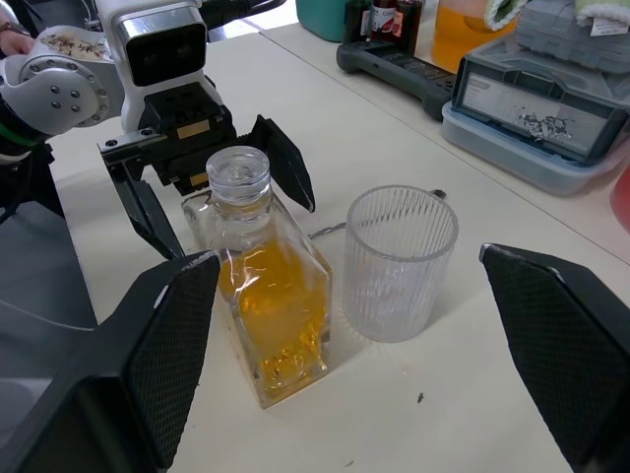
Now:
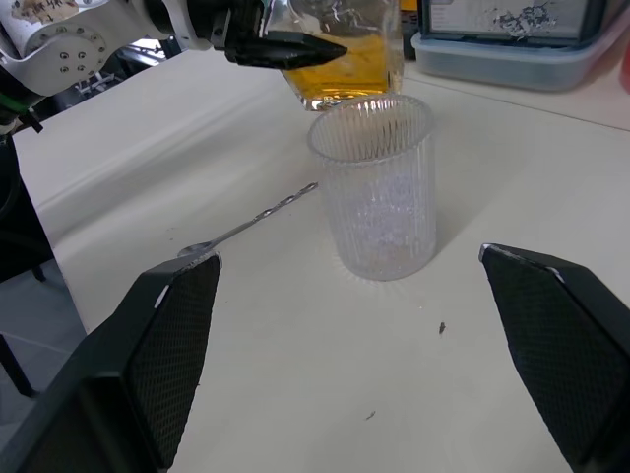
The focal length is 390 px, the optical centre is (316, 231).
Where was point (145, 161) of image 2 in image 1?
hidden
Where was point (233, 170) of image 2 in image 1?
hidden
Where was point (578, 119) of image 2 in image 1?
[569, 228]
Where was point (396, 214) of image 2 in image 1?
[406, 296]
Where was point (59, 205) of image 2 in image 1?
[80, 182]
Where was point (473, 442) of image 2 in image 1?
out of view
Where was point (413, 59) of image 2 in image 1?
[439, 123]
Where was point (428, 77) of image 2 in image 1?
[449, 145]
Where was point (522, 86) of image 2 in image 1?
[529, 181]
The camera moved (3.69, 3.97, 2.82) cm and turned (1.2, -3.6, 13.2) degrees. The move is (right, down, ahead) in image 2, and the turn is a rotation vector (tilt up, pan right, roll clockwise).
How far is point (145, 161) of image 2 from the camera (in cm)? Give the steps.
In image 1: hidden, so can't triangulate
Depth ≈ 42.9 cm
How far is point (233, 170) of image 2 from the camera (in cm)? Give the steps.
In image 1: hidden, so can't triangulate
Depth ≈ 37.6 cm
